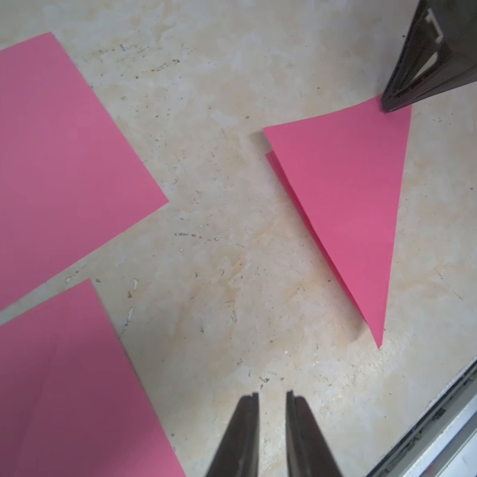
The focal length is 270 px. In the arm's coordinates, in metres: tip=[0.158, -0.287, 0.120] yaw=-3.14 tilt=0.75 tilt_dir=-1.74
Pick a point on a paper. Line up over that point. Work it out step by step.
Paper: pixel (13, 179)
Spot straight below the gripper: (239, 362)
Gap right in the image ≈ -0.176 m
Gap up in the image ≈ 0.125 m
Image right, in the arm's axes = (cos(yaw), sin(yaw)) = (cos(-3.14), sin(-3.14)) = (-1.000, -0.002)
Image up, in the arm's axes = (-sin(yaw), cos(yaw)) = (0.002, -1.000)
Move = gap right × image right + gap up × image up = -0.176 × (-1.000, -0.002) + 0.125 × (0.002, -1.000) = (0.176, -0.125) m
Goal = tip + move = (0.158, -0.287) + (0.176, -0.125) = (0.334, -0.412) m
Distance to move = √(0.176² + (-0.125)²) = 0.216 m
Lined up to begin with (within 0.02 m)? 0.216 ≥ 0.02, so no
